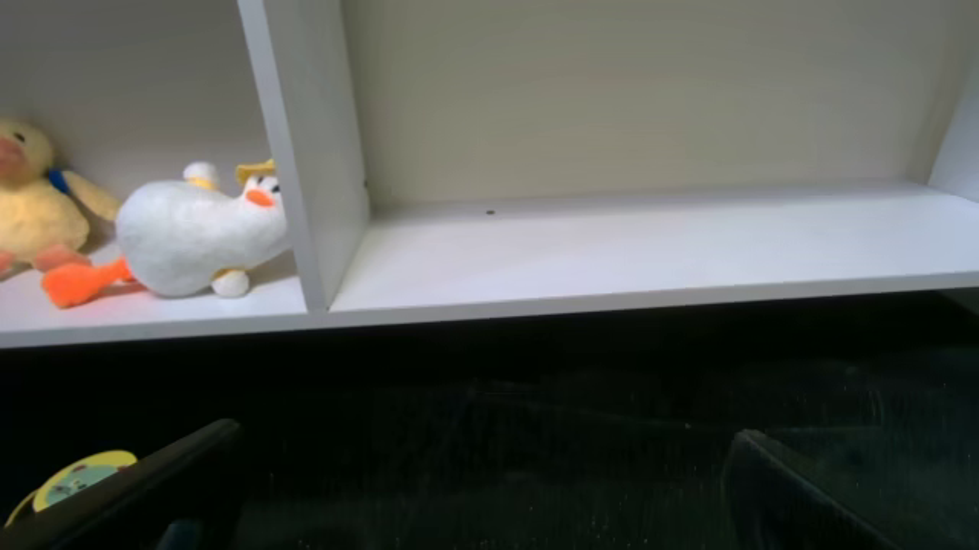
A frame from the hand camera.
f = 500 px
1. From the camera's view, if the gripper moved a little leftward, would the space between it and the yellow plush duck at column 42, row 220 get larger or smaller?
Smaller.
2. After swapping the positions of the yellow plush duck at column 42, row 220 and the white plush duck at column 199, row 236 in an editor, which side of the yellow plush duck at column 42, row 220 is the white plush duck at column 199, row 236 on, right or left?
Left.
